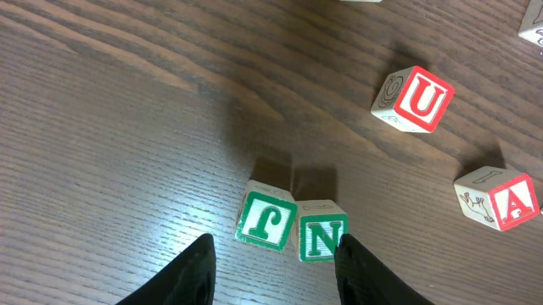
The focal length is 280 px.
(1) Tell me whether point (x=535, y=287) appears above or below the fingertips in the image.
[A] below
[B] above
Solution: [A] below
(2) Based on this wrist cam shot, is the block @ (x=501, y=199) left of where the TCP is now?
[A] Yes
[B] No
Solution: [B] No
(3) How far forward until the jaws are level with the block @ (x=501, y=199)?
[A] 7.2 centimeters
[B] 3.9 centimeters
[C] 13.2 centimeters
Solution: [A] 7.2 centimeters
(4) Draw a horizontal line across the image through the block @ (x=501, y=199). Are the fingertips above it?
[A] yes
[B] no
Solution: [B] no
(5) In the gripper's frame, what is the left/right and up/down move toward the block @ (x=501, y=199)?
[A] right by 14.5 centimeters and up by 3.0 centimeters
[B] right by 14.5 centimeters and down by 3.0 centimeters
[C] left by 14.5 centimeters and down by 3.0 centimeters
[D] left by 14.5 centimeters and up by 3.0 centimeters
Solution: [B] right by 14.5 centimeters and down by 3.0 centimeters
